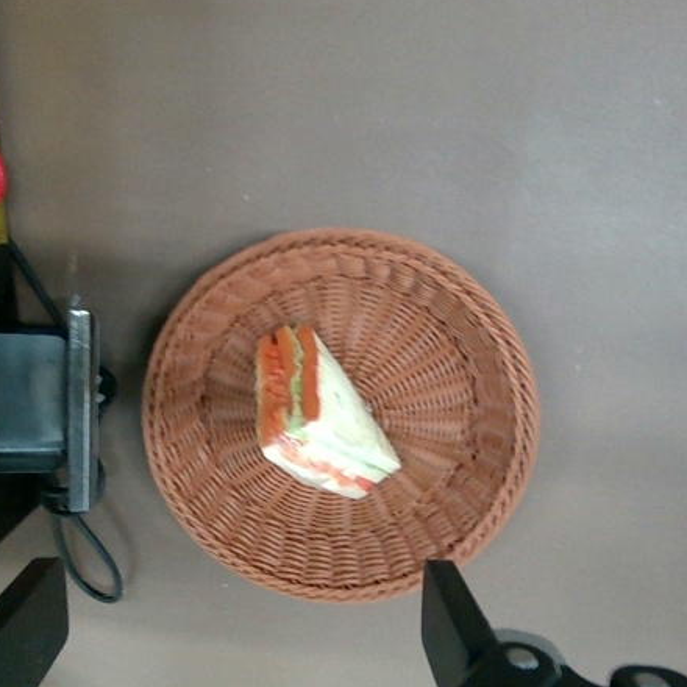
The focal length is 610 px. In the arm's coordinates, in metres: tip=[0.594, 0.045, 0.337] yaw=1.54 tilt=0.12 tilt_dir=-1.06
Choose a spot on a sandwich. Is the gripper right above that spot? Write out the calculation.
Sandwich: pixel (319, 414)
Spot straight below the gripper: (314, 363)
Gap right in the picture ≈ 0.006 m
Gap up in the picture ≈ -0.021 m
Picture right, in the arm's axes = (cos(yaw), sin(yaw)) = (cos(1.54), sin(1.54)) = (0.031, 1.000)
Picture up, in the arm's axes = (-sin(yaw), cos(yaw)) = (-1.000, 0.031)
Move = gap right × picture right + gap up × picture up = 0.006 × (0.031, 1.000) + (-0.021) × (-1.000, 0.031) = (0.021, 0.005) m
Goal = tip + move = (0.594, 0.045) + (0.021, 0.005) = (0.615, 0.050) m
Length of the move = √(0.021² + 0.005²) = 0.022 m
Lined up (within 0.02 m)? 0.022 ≥ 0.02, so no
